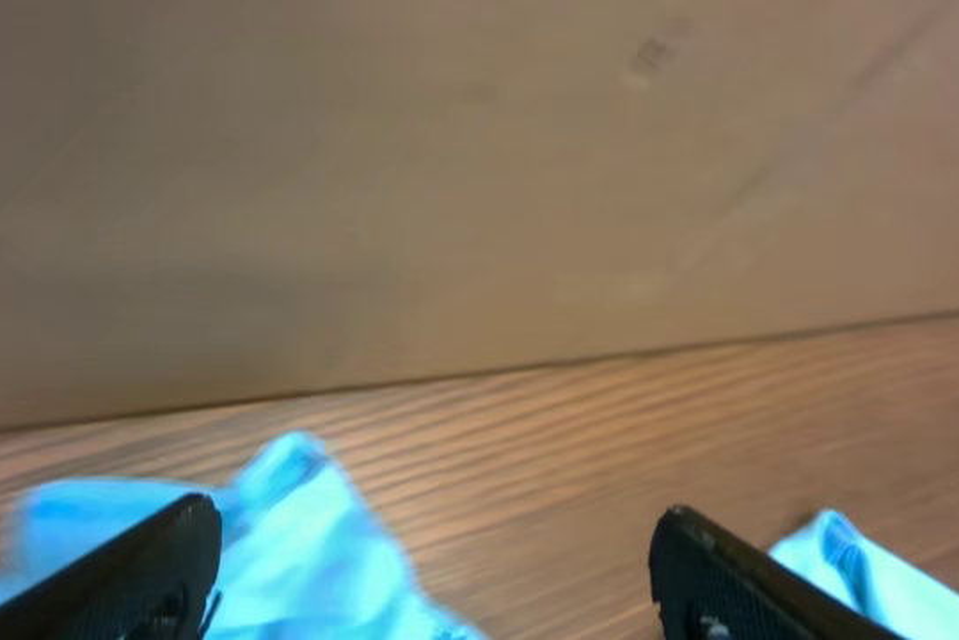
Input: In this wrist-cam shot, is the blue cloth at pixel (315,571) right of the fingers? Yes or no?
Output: No.
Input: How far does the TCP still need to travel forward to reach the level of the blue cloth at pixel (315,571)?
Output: 9.4cm along the approach axis.
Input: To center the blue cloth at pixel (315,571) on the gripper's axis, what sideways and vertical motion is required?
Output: Move the gripper 5.0cm left and 12.1cm down.
